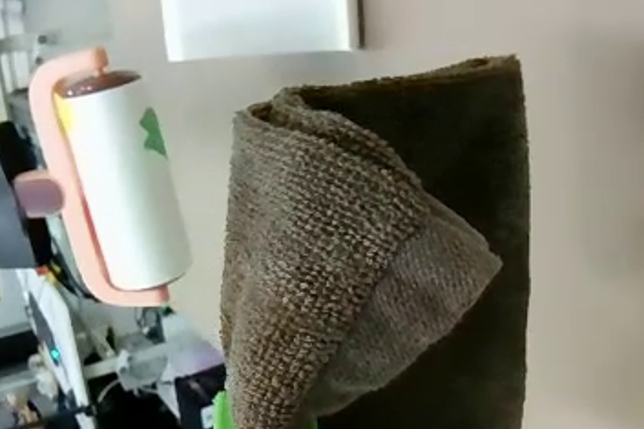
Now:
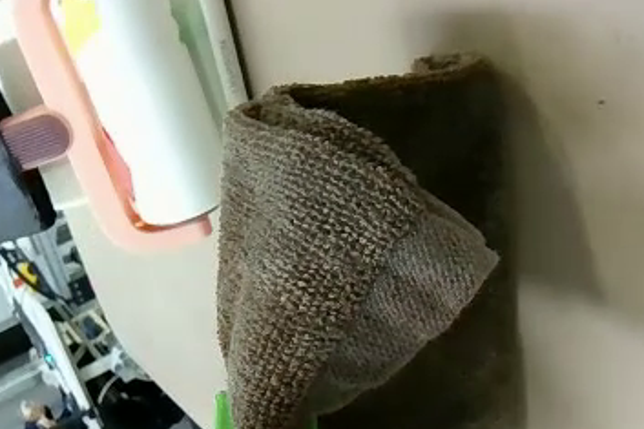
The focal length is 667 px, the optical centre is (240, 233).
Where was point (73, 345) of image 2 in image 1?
[84, 342]
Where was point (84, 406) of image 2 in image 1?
[83, 402]
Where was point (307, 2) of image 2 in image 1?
out of view
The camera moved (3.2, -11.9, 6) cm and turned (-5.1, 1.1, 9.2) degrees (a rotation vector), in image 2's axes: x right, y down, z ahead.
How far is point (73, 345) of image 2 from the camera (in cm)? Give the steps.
Match in image 1: (84, 342)
Lens distortion: small
With the camera's turn undone = (84, 342) rotated by (5.1, -1.1, -9.2) degrees = (87, 307)
Parallax in y = 307 − 345 = -38 px
Pixels from centre = 307 − 233 = 74 px
Depth = (focal length × move down − pixels from centre × move ahead) / parallax = (667 × (-11.9) − 74 × 6) / (-38) = (-7937.3 − 444) / (-38) = -8381.3 / (-38) = 220.6 cm
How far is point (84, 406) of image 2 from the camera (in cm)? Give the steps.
Match in image 1: (83, 402)
Lens distortion: too large to triangulate
Depth ≈ 222.7 cm
